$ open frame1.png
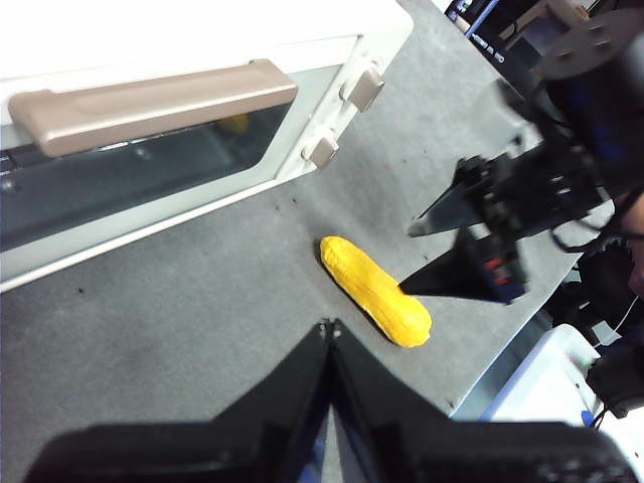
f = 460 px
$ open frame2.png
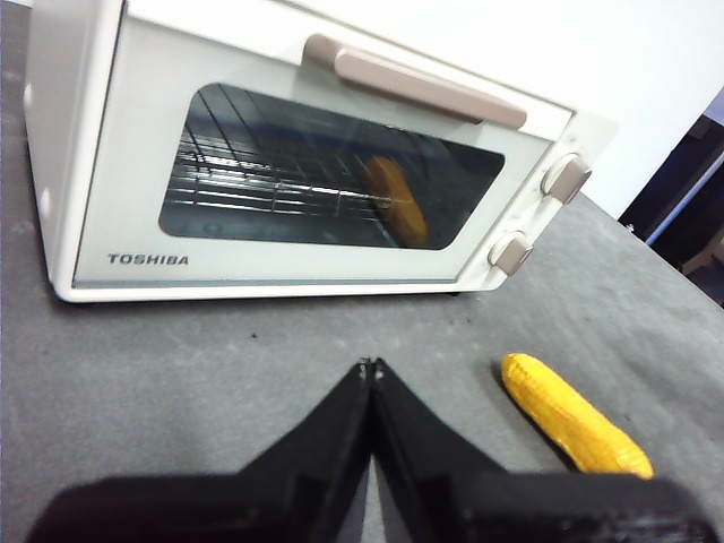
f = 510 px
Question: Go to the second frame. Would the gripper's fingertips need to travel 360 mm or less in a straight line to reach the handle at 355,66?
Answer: Yes

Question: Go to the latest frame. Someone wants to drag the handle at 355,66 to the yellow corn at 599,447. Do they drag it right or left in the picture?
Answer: right

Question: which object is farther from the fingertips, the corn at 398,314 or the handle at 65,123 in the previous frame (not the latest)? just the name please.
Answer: corn

